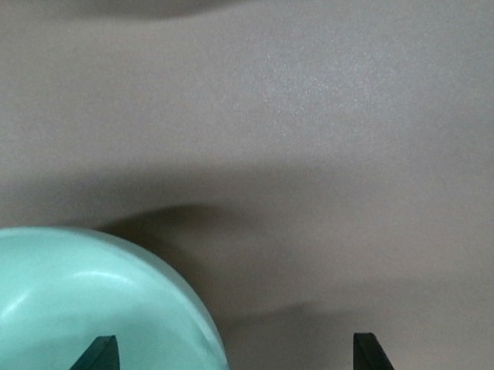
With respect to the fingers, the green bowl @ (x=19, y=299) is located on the left.
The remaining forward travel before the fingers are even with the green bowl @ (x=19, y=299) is 1.1 cm.
